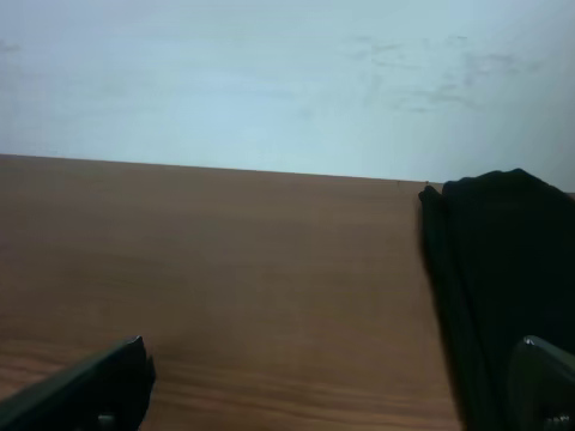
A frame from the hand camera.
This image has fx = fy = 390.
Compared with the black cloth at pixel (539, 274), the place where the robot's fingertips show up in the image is lower.
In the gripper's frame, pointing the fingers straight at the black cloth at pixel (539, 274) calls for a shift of 21.2 centimetres right and 14.9 centimetres down.
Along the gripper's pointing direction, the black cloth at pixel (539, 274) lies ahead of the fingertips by 26.2 centimetres.
